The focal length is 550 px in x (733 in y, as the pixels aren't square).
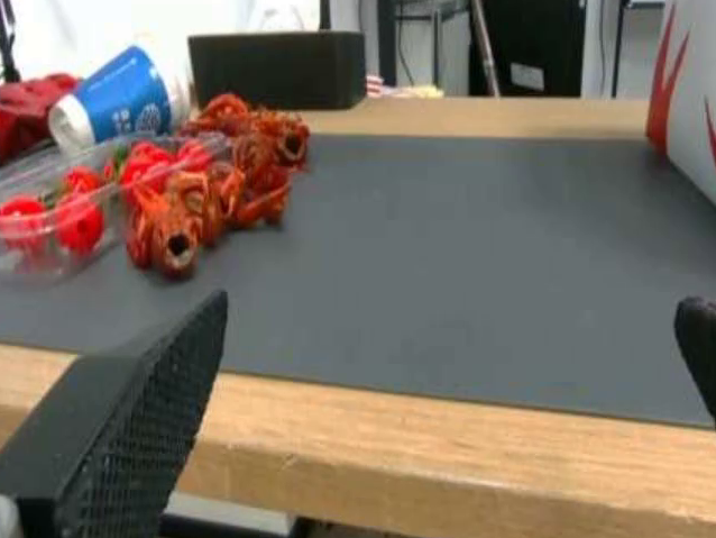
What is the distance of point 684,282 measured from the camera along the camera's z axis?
0.271 meters

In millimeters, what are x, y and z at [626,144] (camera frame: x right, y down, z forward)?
(262, -91, 513)

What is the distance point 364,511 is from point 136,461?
4.55 inches

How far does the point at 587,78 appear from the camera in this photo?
8.193 ft

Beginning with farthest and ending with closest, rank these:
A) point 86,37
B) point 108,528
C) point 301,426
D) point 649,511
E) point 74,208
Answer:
point 86,37
point 74,208
point 301,426
point 649,511
point 108,528

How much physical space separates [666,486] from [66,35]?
107.3cm

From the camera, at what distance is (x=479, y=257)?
0.316 m

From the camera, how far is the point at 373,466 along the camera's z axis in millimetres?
184

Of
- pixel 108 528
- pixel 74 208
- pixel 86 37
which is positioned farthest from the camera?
pixel 86 37

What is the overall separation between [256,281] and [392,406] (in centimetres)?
13.0

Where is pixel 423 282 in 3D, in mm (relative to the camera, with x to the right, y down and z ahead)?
(36, 6, 297)

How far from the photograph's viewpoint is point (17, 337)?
0.284 meters

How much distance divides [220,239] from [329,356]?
0.515 ft

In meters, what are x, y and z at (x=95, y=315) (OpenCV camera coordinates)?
(-0.137, 0.018, 0.296)

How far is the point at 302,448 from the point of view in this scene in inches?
7.68

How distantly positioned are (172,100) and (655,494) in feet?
1.857

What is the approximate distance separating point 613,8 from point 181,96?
2299 mm

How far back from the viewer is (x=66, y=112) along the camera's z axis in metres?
0.554

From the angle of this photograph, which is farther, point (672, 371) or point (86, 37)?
point (86, 37)

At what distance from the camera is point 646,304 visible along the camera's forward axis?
254mm

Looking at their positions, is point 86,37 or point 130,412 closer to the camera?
point 130,412

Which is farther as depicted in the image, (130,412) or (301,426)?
(301,426)

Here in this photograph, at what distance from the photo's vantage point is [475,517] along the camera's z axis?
174 millimetres
